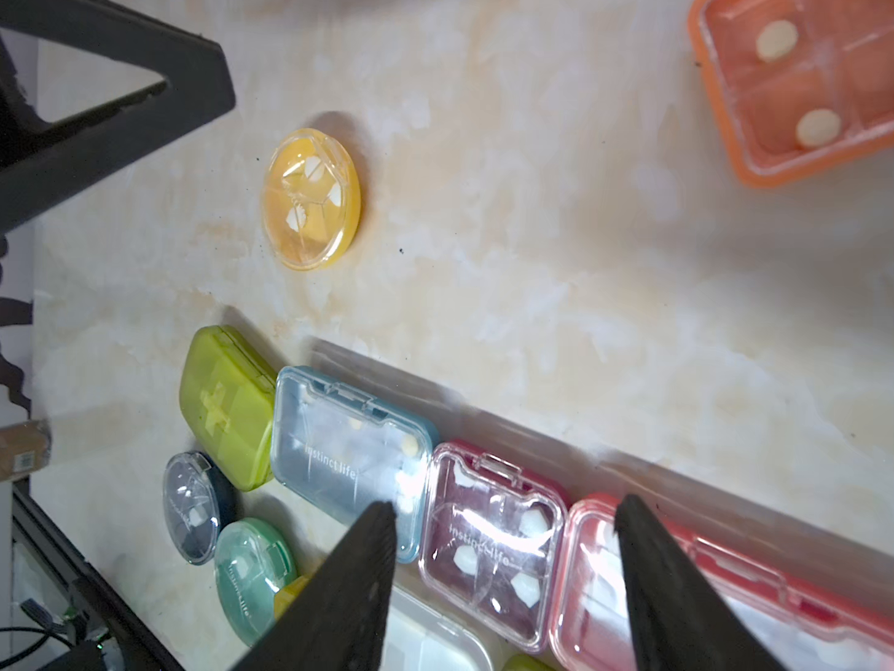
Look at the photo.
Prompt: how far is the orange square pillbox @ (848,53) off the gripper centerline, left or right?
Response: 108 mm right

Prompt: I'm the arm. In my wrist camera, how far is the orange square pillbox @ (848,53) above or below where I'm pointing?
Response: 93 mm up

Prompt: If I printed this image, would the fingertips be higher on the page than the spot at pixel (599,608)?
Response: Yes

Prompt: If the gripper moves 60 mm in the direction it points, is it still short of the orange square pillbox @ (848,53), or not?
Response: Yes

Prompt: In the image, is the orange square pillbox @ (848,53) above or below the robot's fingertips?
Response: Above

